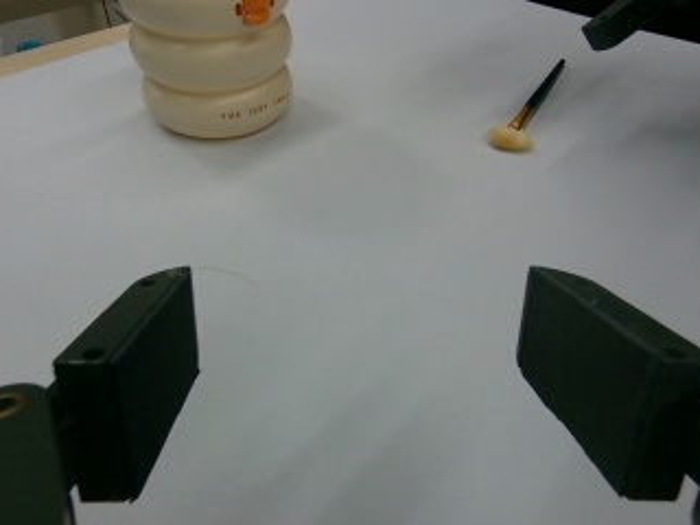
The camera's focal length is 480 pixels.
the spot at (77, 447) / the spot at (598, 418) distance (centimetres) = 8
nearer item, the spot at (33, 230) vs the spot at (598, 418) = spot at (598, 418)
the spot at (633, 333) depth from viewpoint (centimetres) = 8
